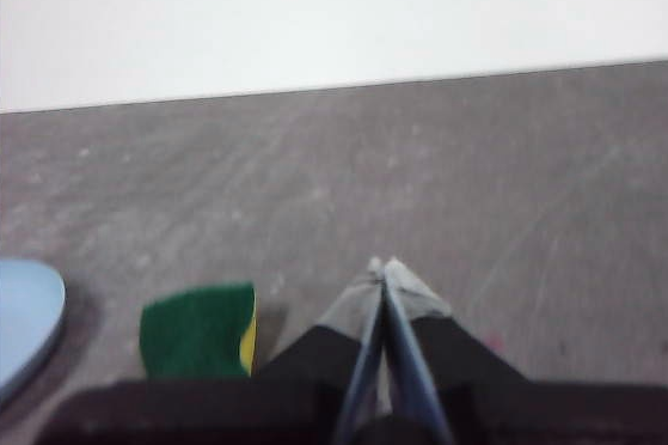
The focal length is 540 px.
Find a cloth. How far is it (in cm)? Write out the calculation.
Location: (198, 331)
Opposite edges: (138, 333), (256, 329)
Span in pixels = sqrt((256 - 138)^2 + (333 - 329)^2) = 118 px
Actual span ≈ 6.7 cm
Distance from the camera = focal length * actual span / span in pixels = 540 * 6.7 / 118 = 30.7 cm
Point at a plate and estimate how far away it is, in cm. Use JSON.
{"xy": [19, 331], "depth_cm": 37.0}
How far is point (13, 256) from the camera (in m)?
0.472
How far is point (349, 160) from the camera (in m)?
0.557
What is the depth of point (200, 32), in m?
0.802
